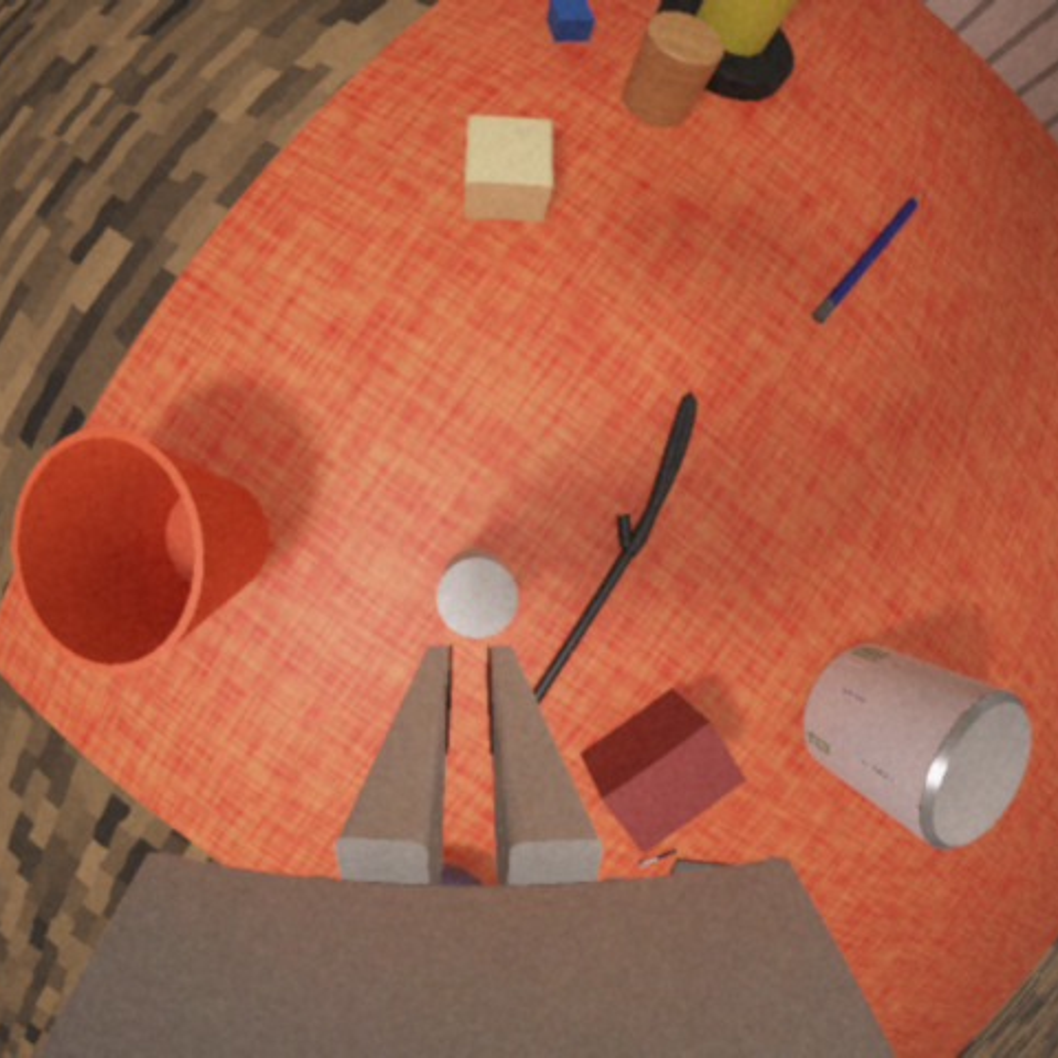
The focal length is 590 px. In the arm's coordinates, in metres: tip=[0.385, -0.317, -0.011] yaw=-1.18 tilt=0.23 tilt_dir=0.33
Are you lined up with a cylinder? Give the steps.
Cylinder: pixel (477, 594)
Where the gripper would land: (467, 613)
Gap right in the picture ≈ 0.004 m
Gap up in the picture ≈ 0.007 m
Picture right, in the arm's axes = (cos(yaw), sin(yaw)) = (cos(-1.18), sin(-1.18)) = (0.381, -0.925)
Picture up, in the arm's axes = (-sin(yaw), cos(yaw)) = (0.925, 0.381)
Move = gap right × picture right + gap up × picture up = 0.004 × (0.381, -0.925) + 0.007 × (0.925, 0.381) = (0.008, -0.001) m
Target = tip + move = (0.385, -0.317) + (0.008, -0.001) = (0.393, -0.318) m
Length of the move = √(0.008² + (-0.001)²) = 0.008 m
Lined up (within 0.02 m)? 0.008 < 0.02, so yes
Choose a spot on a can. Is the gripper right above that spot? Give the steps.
Can: pixel (920, 741)
Where the gripper would land: (467, 613)
Gap right in the picture ≈ 0.184 m
Gap up in the picture ≈ -0.053 m
Picture right, in the arm's axes = (cos(yaw), sin(yaw)) = (cos(-1.18), sin(-1.18)) = (0.381, -0.925)
Picture up, in the arm's axes = (-sin(yaw), cos(yaw)) = (0.925, 0.381)
Move = gap right × picture right + gap up × picture up = 0.184 × (0.381, -0.925) + (-0.053) × (0.925, 0.381) = (0.021, -0.190) m
Target = tip + move = (0.385, -0.317) + (0.021, -0.190) = (0.406, -0.507) m
Length of the move = √(0.021² + (-0.190)²) = 0.191 m
Lined up (within 0.02 m)? 0.191 ≥ 0.02, so no
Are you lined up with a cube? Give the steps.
Cube: pixel (508, 168)
Where the gripper would land: (467, 613)
Gap right in the picture ≈ 0.017 m
Gap up in the picture ≈ 0.188 m
Picture right, in the arm's axes = (cos(yaw), sin(yaw)) = (cos(-1.18), sin(-1.18)) = (0.381, -0.925)
Picture up, in the arm's axes = (-sin(yaw), cos(yaw)) = (0.925, 0.381)
Move = gap right × picture right + gap up × picture up = 0.017 × (0.381, -0.925) + 0.188 × (0.925, 0.381) = (0.180, 0.056) m
Target = tip + move = (0.385, -0.317) + (0.180, 0.056) = (0.565, -0.261) m
Length of the move = √(0.180² + 0.056²) = 0.189 m
Lined up (within 0.02 m)? 0.189 ≥ 0.02, so no
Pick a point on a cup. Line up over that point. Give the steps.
Cup: pixel (131, 547)
Where the gripper would land: (467, 613)
Gap right in the picture ≈ -0.150 m
Gap up in the picture ≈ 0.022 m
Picture right, in the arm's axes = (cos(yaw), sin(yaw)) = (cos(-1.18), sin(-1.18)) = (0.381, -0.925)
Picture up, in the arm's axes = (-sin(yaw), cos(yaw)) = (0.925, 0.381)
Move = gap right × picture right + gap up × picture up = -0.150 × (0.381, -0.925) + 0.022 × (0.925, 0.381) = (-0.037, 0.147) m
Target = tip + move = (0.385, -0.317) + (-0.037, 0.147) = (0.348, -0.170) m
Length of the move = √((-0.037)² + 0.147²) = 0.152 m
Lined up already (within 0.02 m)? 0.152 ≥ 0.02, so no
